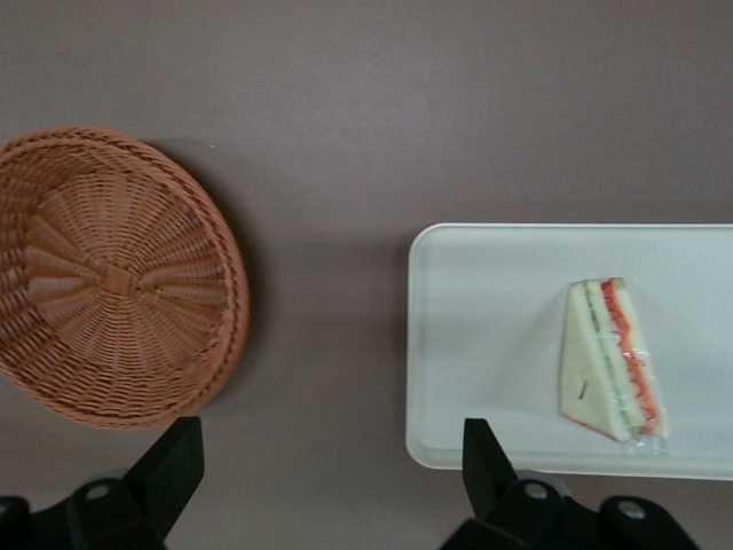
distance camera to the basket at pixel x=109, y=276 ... 0.45m.
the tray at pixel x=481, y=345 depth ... 0.45m.
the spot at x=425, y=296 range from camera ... 0.44m.
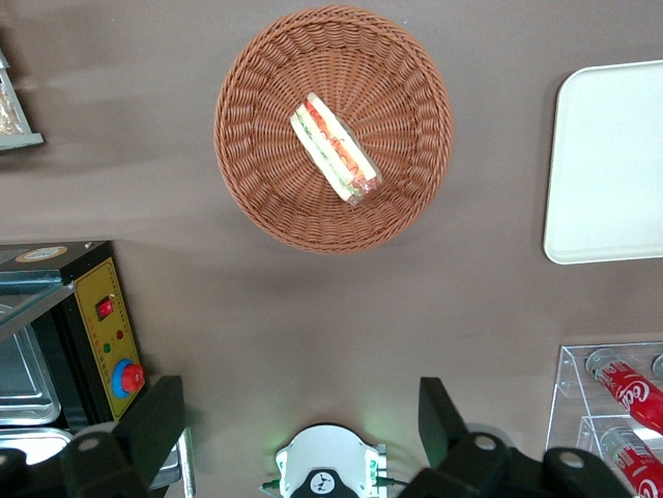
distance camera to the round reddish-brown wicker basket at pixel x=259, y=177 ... 0.55m.
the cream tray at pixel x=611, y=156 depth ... 0.54m.
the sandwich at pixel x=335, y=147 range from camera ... 0.46m.
